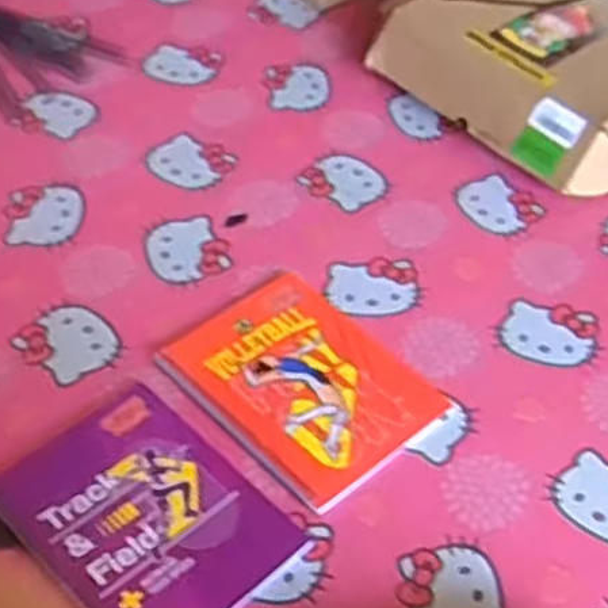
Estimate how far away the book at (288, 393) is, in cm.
77.0
